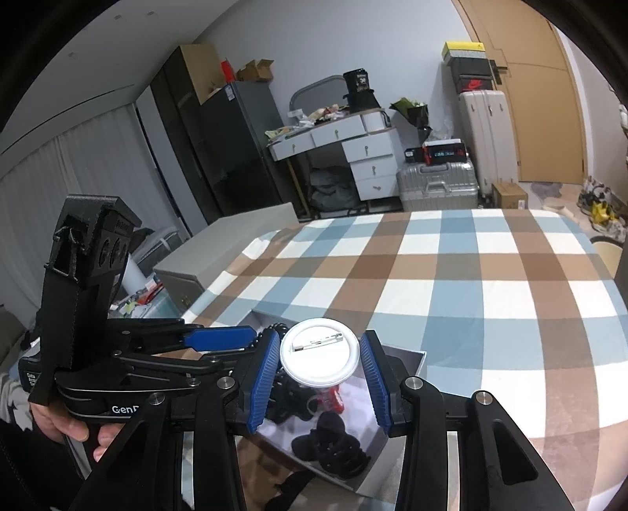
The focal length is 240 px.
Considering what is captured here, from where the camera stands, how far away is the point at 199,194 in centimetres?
251.3

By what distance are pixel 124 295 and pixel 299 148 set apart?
155.5cm

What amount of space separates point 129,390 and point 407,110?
1877 millimetres

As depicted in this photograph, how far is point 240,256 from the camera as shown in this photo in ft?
1.775

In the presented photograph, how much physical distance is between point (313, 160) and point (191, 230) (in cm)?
196.0

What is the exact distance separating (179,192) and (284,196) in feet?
5.345

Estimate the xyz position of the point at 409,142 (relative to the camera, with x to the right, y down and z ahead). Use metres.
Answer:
(0.700, -1.033, 1.621)

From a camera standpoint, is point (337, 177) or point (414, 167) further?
point (337, 177)

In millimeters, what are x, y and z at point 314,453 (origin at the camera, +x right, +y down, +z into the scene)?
(-4, 119, 128)

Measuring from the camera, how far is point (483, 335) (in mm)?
192

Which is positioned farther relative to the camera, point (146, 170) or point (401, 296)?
point (146, 170)

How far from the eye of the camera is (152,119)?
6.618ft

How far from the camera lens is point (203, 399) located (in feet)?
0.211

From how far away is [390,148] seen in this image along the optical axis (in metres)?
1.398

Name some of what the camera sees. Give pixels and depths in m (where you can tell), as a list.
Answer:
- box (408, 358)
- round white pin badge (320, 358): 0.120 m

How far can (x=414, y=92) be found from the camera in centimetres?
138.9

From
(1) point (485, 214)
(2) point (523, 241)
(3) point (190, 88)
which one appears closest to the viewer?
(2) point (523, 241)

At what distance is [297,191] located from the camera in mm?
2095
